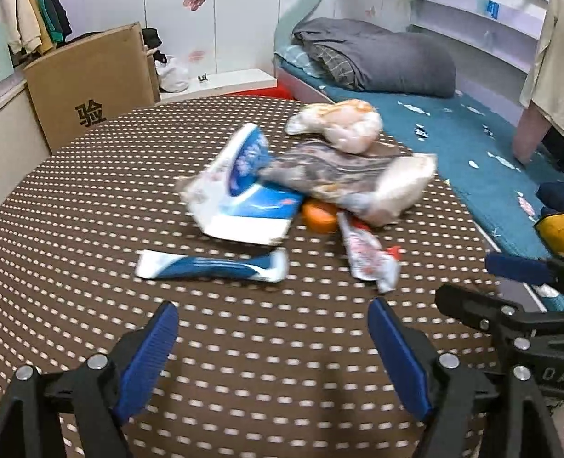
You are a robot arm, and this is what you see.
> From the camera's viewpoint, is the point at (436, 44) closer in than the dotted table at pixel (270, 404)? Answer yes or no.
No
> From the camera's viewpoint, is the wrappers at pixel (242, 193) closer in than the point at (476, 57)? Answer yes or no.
Yes
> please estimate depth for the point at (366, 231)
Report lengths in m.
Around 0.203 meters
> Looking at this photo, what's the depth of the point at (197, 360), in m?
Around 0.149 meters
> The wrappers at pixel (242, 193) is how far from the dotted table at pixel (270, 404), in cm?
Around 16.5 centimeters
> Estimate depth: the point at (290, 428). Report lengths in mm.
Around 124 millimeters
